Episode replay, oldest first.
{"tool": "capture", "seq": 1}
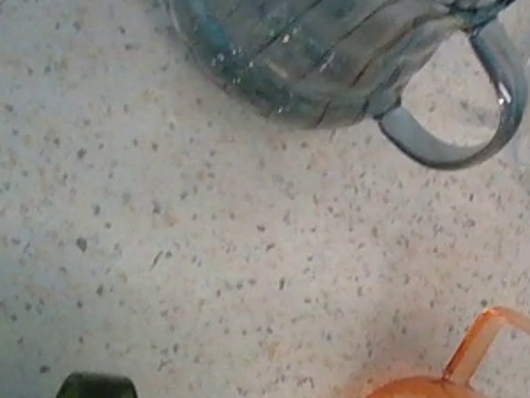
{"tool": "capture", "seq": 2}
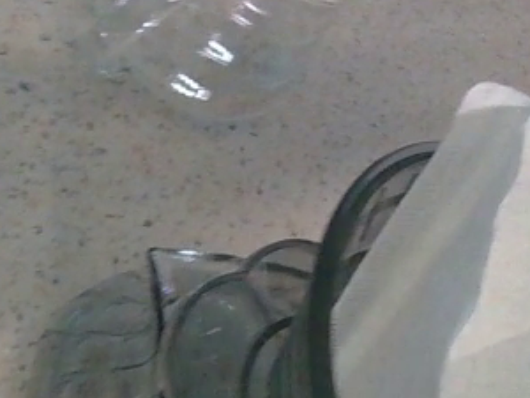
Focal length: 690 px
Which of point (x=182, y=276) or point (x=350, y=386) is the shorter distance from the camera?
point (x=350, y=386)
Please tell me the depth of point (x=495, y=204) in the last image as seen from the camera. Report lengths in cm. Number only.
13.7
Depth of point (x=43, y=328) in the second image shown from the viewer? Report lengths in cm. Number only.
27.1
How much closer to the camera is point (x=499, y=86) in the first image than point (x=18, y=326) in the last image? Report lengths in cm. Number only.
6.2
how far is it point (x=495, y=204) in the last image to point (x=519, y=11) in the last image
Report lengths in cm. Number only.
45.9
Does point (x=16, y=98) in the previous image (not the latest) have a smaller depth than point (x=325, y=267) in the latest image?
No.
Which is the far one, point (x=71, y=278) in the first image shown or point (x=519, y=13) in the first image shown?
point (x=519, y=13) in the first image shown
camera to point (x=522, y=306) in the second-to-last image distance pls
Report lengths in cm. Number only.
31.3
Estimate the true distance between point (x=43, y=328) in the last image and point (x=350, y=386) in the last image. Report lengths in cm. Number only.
17.7
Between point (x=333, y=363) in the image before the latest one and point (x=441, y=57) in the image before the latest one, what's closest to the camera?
point (x=333, y=363) in the image before the latest one
